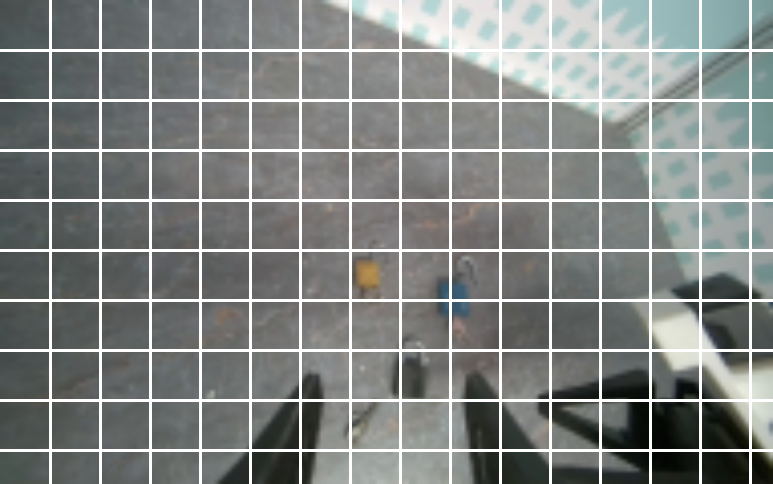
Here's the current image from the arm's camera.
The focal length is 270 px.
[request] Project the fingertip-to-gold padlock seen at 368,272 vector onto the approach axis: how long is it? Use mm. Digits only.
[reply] 180
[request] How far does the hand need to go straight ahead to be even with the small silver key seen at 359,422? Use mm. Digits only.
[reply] 87
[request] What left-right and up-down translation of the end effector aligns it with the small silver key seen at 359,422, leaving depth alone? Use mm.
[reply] left 27, down 166
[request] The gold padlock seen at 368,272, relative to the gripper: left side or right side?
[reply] left
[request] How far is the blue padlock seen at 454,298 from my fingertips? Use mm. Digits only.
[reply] 231
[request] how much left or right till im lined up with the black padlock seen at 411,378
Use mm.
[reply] right 22
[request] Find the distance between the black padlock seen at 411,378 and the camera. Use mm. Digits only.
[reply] 267
